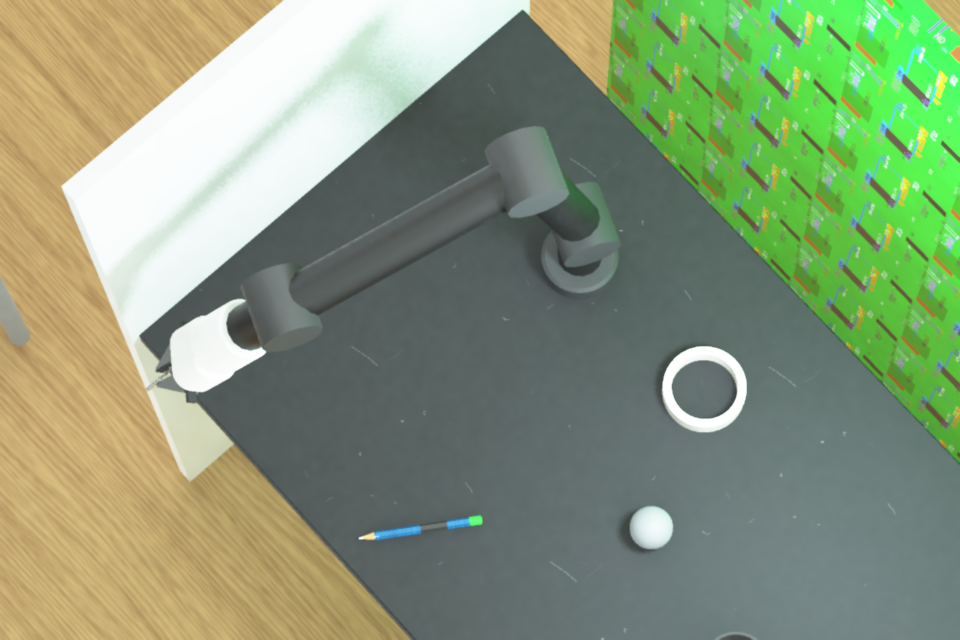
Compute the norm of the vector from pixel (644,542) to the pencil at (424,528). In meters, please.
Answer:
approximately 0.25 m
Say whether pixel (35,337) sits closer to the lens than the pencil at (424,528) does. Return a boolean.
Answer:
false
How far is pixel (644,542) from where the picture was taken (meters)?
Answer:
approximately 3.87 m
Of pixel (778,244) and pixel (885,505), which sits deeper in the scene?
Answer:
pixel (778,244)
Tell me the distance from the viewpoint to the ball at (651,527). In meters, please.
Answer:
approximately 3.87 m
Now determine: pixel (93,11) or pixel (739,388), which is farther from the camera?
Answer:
pixel (93,11)
